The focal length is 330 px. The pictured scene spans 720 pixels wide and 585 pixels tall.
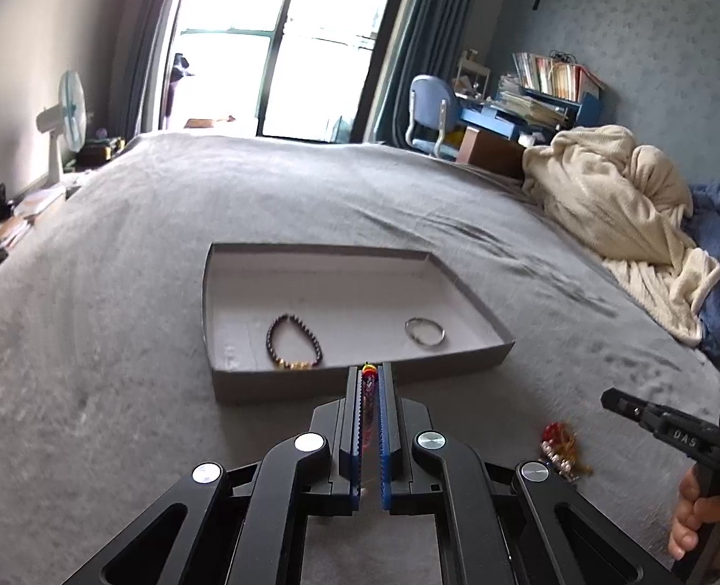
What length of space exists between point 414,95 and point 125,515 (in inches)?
71.51

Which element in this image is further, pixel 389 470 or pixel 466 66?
pixel 466 66

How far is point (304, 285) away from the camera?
1.235 feet

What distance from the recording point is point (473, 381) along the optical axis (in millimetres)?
310

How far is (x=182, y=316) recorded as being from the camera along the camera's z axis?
0.28 metres

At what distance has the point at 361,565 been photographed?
14.2cm

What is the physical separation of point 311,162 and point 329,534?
0.86 metres

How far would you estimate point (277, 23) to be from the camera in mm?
1912

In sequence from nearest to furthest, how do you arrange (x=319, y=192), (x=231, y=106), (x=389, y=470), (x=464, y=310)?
1. (x=389, y=470)
2. (x=464, y=310)
3. (x=319, y=192)
4. (x=231, y=106)

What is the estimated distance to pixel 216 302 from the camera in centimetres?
30.9

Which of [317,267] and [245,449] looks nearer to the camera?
[245,449]

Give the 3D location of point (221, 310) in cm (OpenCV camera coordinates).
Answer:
(-13.4, 1.7, 30.3)

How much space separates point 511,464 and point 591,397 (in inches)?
7.14

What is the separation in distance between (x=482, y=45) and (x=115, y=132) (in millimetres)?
2856

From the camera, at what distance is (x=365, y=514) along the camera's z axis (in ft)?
0.57

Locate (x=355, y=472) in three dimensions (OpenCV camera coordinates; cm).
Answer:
(-0.1, 4.1, 6.8)

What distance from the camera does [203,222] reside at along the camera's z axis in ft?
1.46

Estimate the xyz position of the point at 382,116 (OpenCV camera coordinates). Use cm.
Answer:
(15.6, -131.2, 223.6)

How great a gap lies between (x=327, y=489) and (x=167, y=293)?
310 mm

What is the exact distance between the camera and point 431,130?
5.646ft

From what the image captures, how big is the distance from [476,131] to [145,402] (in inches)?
54.40

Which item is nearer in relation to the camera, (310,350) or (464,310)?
(310,350)

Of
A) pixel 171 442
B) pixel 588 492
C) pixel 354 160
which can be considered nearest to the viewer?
pixel 171 442
